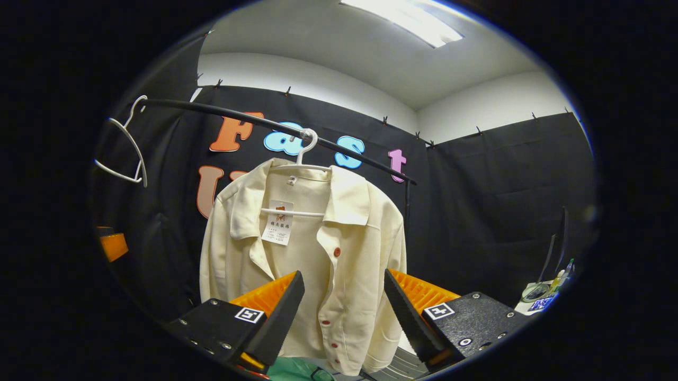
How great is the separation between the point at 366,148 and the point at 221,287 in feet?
3.731

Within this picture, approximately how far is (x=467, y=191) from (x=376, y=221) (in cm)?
126.9

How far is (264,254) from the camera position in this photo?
0.264 m

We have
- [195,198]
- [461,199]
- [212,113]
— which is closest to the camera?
[212,113]

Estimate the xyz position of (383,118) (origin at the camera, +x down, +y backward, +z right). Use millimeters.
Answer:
(-730, -1271, 368)

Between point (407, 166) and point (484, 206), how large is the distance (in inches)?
29.24

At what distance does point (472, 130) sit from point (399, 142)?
1.111 m

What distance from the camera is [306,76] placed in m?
1.513

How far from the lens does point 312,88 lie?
155.4cm

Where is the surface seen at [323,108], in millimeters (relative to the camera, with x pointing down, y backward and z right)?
(-681, -1040, -118)

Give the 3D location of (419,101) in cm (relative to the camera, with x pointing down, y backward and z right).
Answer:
(-167.4, -209.6, 125.5)

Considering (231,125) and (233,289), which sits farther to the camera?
(231,125)

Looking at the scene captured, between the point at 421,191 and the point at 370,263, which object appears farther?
the point at 421,191

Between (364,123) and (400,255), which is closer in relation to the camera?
(400,255)

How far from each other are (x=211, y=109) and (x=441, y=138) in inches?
92.04

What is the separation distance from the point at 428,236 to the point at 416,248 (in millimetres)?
184

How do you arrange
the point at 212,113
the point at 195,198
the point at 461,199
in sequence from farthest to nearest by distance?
the point at 461,199 → the point at 195,198 → the point at 212,113

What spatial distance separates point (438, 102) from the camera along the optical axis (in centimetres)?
189.1

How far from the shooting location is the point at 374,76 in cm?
176.7

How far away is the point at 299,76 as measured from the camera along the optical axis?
4.823 feet

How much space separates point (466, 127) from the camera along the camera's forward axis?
1469 millimetres

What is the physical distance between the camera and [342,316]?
23.2cm

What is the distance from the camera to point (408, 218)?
1.786 feet
